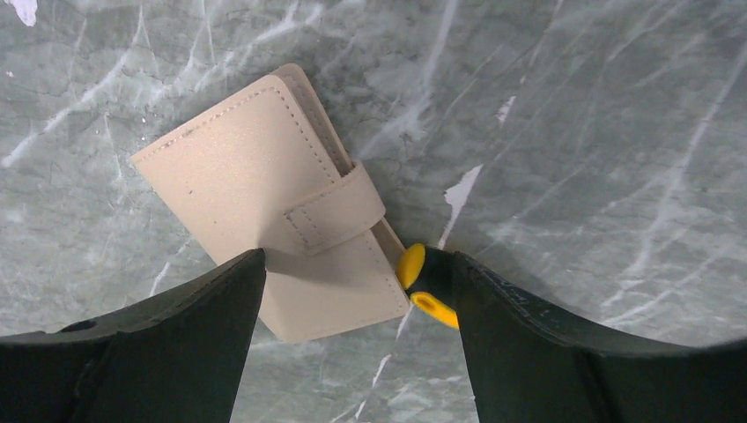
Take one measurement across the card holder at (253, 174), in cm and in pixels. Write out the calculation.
Physical span ~ 10.3 cm
Edges: (212, 107), (353, 329)
Span in the image = sqrt((353 - 212)**2 + (329 - 107)**2) = 263 px
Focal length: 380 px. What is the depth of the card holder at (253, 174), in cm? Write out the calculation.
Depth = focal length * physical span / span in the image = 380 * 10.3 / 263 = 14.9 cm
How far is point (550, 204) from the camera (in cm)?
16.4
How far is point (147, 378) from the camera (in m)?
0.072
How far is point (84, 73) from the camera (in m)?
0.145
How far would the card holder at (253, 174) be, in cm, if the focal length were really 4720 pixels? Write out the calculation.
Depth = focal length * physical span / span in the image = 4720 * 10.3 / 263 = 184.9 cm
